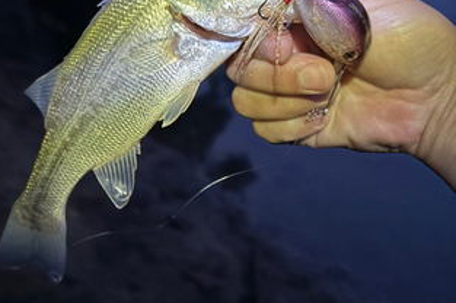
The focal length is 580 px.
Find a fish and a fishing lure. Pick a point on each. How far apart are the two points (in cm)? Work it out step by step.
Fish: pixel (139, 80), depth ≈ 34.9 cm
Fishing lure: pixel (319, 24), depth ≈ 32.6 cm
Offset across the image ≈ 10.7 cm
Depth offset = 34.9 − 32.6 = 2.3 cm
Distance = √(offset across the image² + depth offset²) = √(10.7² + 2.3²) = 10.9 cm
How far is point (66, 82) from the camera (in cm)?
35.1
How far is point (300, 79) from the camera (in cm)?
40.3
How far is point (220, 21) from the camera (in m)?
0.344
